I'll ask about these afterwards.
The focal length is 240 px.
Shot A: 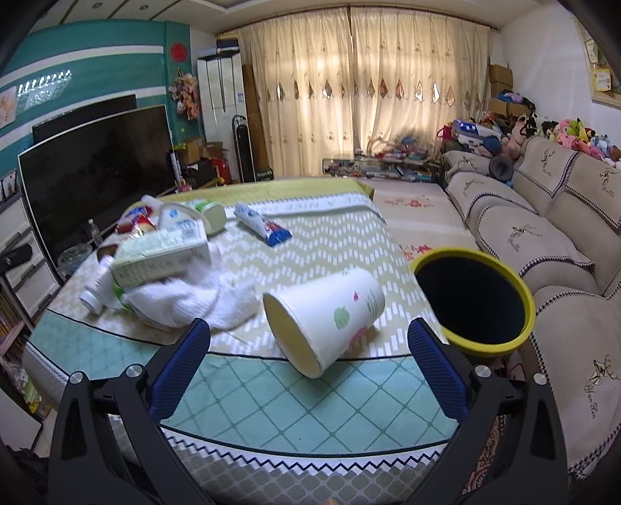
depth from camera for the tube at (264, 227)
Around 1.2 ft.

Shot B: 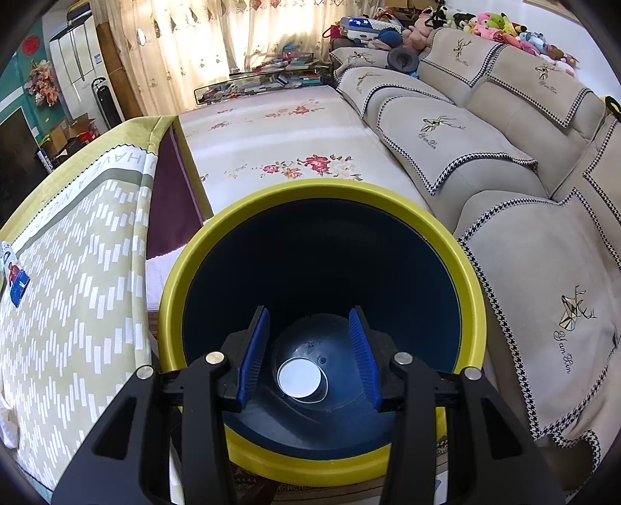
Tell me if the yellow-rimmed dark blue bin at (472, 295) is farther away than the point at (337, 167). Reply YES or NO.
NO.

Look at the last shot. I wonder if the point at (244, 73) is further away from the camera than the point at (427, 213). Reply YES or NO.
YES.

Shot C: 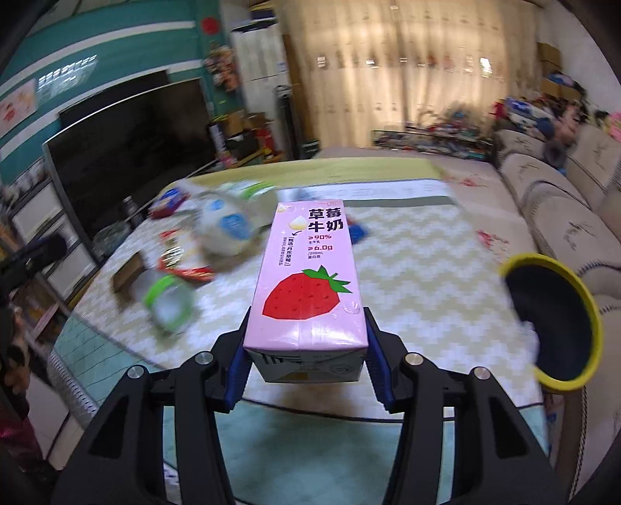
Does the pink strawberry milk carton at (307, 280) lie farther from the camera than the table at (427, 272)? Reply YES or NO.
NO.

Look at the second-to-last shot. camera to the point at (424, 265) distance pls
Close to 0.6 ft.

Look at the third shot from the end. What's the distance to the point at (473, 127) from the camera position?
5.3 ft or so.

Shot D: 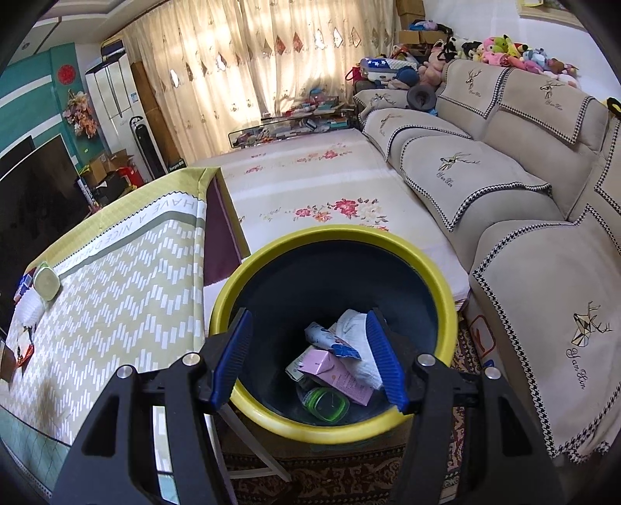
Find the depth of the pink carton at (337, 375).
Somewhere near 1.0 ft.

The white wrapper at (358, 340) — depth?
Roughly 1.0 ft from the viewpoint.

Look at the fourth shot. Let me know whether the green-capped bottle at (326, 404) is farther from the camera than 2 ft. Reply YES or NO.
NO.

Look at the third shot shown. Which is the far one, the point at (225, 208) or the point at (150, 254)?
The point at (150, 254) is the farther one.

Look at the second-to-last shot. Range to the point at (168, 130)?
5.0 ft, roughly.

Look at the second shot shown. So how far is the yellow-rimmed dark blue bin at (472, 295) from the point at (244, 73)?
~8.9 ft

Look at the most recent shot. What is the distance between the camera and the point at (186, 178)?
The point at (186, 178) sits about 1.2 ft away.

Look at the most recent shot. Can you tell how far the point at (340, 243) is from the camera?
Roughly 1.0 ft from the viewpoint.

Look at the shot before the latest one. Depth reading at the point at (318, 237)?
The depth is 0.4 ft.

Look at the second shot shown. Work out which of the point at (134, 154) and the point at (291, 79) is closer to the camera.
The point at (134, 154), by the look of it.

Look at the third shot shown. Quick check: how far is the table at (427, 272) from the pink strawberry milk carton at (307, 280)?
Somewhere around 0.6 ft.

